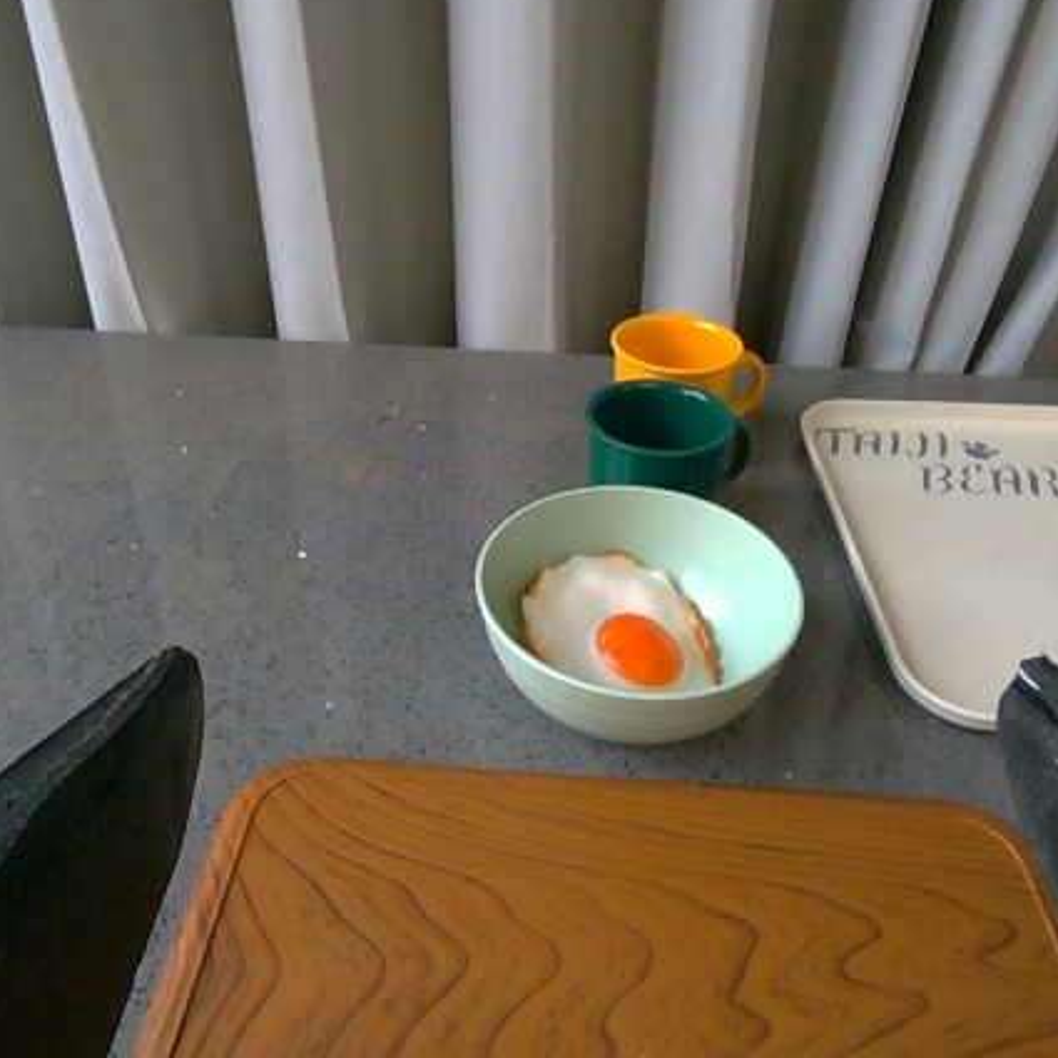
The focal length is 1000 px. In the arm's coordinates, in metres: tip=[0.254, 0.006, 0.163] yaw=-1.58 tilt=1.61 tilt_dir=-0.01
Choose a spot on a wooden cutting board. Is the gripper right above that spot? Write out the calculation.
Wooden cutting board: at (387, 907)
Going straight down, the gripper lands: below the image
Offset right in the image ≈ -0.040 m
Offset up in the image ≈ 0.137 m
Image right, in the arm's axes = (cos(yaw), sin(yaw)) = (cos(-1.58), sin(-1.58)) = (-0.009, -1.000)
Image up, in the arm's axes = (-sin(yaw), cos(yaw)) = (1.000, -0.009)
Move = offset right * image right + offset up * image up = -0.040 * (-0.009, -1.000) + 0.137 * (1.000, -0.009) = (0.137, 0.039) m
Target = tip + move = (0.254, 0.006) + (0.137, 0.039) = (0.391, 0.045) m
Length of the move = sqrt(0.137^2 + 0.039^2) = 0.142 m
Lined up (within 0.02 m)? 0.142 >= 0.02, so no
